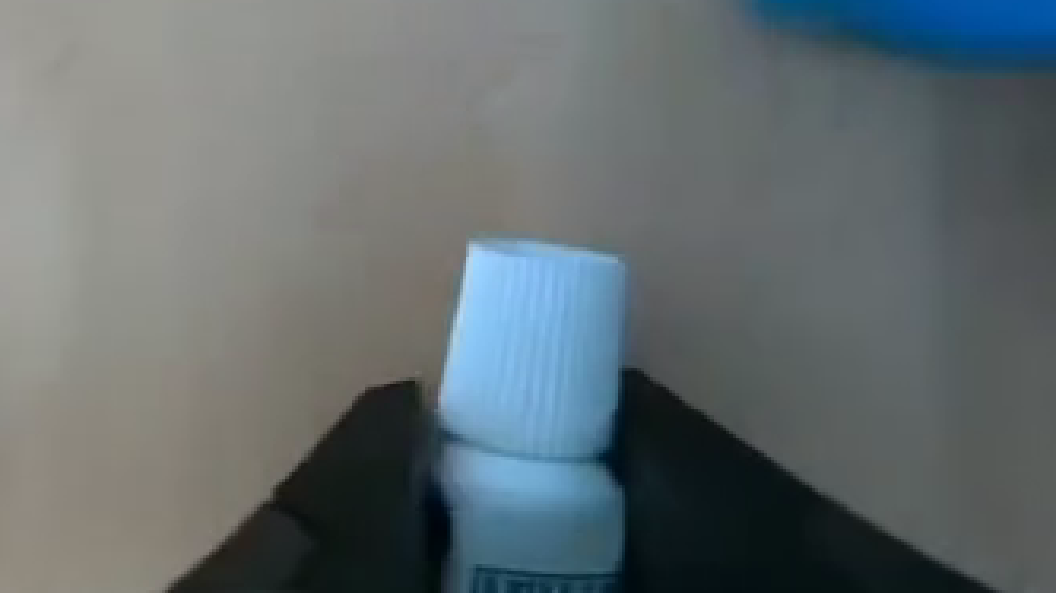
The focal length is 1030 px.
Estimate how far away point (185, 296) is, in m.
0.106
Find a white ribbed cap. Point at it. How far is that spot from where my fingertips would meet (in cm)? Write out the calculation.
Where the fingertips would meet: pixel (519, 408), depth ≈ 11.0 cm
White ribbed cap: pixel (537, 331), depth ≈ 8.6 cm
Forward = object depth - fingertip depth = 8.6 - 11.0 = -2.4 cm
Right of the fingertips ≈ -0.1 cm
Down from the fingertips ≈ -1.0 cm
Total distance = sqrt(forward^2 + right^2 + down^2) = sqrt((-2.4)^2 + (-0.1)^2 + (-1.0)^2) = 2.6 cm
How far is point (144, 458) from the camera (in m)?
0.106
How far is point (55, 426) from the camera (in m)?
0.106
